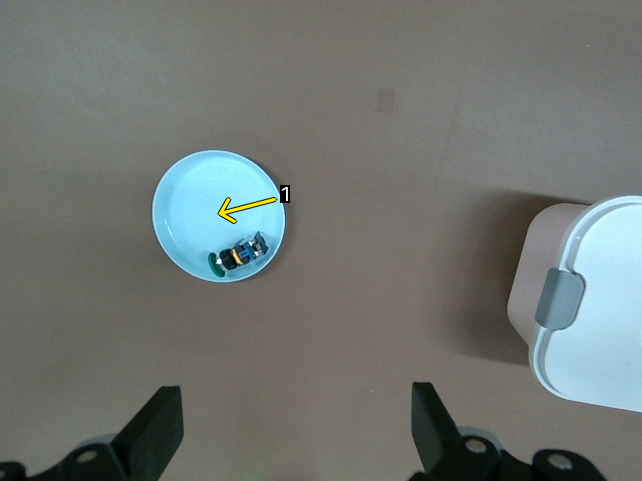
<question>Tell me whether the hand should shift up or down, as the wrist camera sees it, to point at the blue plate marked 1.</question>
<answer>up</answer>
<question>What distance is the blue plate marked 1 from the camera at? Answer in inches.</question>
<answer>approx. 21.7 inches</answer>
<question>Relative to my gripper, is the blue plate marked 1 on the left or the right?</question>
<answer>left</answer>
